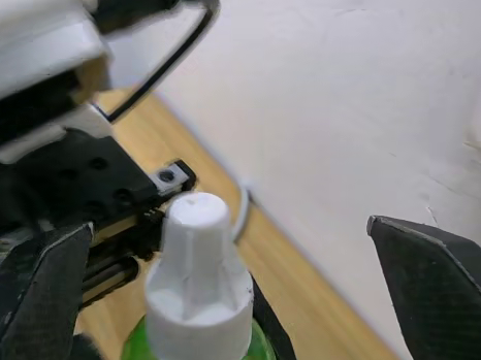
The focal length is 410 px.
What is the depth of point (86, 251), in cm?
9.7
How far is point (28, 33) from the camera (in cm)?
8.8
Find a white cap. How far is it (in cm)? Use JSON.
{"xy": [199, 286], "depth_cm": 11.1}
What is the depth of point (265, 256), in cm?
33.4
